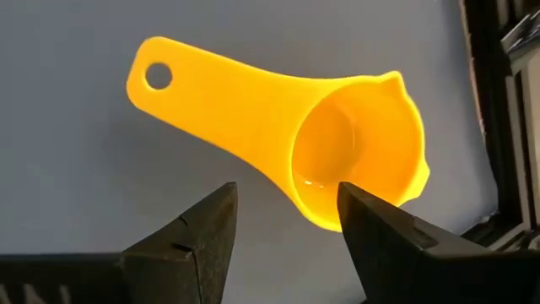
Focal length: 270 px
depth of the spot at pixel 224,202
Depth: 0.085 m.
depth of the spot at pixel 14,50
Depth: 0.117 m.
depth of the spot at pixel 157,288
Depth: 0.044 m.
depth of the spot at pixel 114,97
Depth: 0.132 m.
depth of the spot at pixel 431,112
Depth: 0.198 m.
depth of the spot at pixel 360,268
Depth: 0.088 m.
